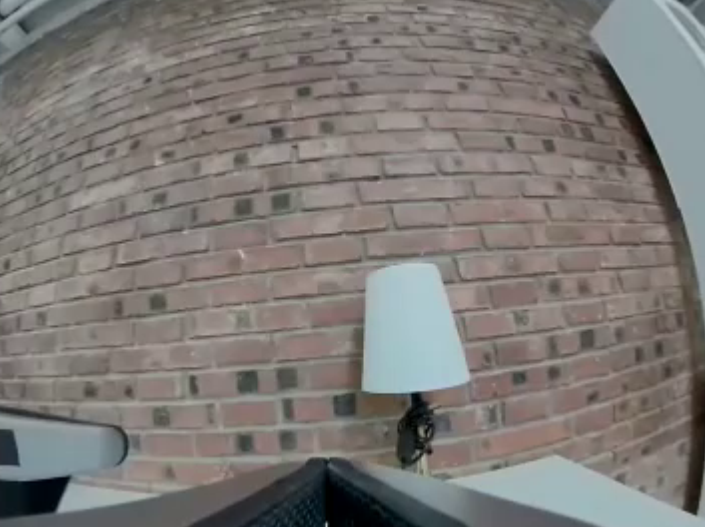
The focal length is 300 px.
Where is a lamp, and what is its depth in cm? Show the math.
Location: (412, 342)
Edges: (362, 366), (466, 366)
Size in pixels = 466 − 362 = 104 px
True size ≈ 14.3 cm
Depth = focal length × true size / size in pixels = 300 × 14.3 / 104 = 41.2 cm
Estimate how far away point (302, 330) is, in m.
0.56
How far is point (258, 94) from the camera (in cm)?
63.8
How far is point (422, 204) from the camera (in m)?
0.59
